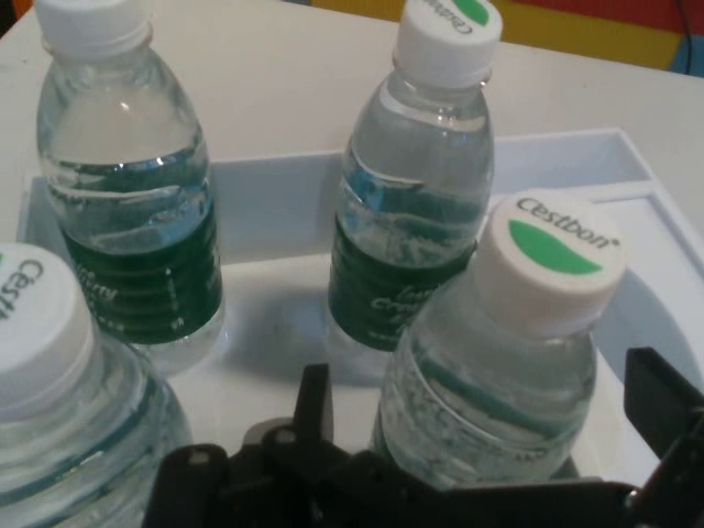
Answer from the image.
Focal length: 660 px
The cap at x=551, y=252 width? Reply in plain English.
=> About 0.031 m.
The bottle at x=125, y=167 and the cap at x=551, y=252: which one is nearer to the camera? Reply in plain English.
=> The closer one is the cap.
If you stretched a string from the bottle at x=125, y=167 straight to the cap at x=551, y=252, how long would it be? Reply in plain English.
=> Roughly 0.146 m in a straight line.
